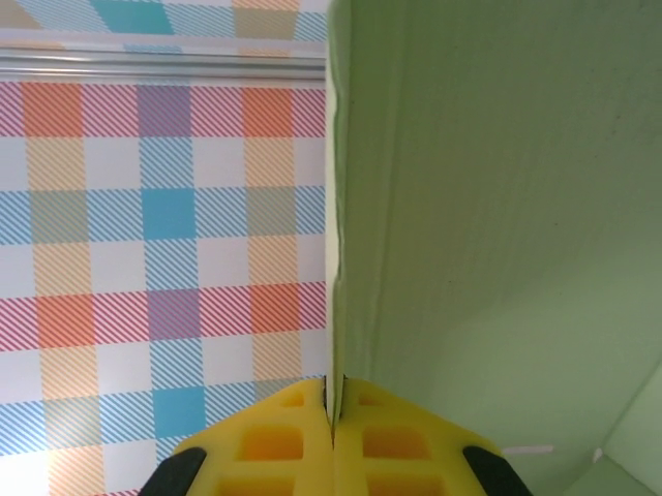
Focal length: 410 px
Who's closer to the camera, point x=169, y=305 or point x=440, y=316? Point x=440, y=316.
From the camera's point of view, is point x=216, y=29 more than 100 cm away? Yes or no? No.
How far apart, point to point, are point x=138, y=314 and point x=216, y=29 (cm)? 47.3 cm.
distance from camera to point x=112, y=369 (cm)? 68.9 cm.
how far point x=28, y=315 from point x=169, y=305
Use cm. 22.4 cm.
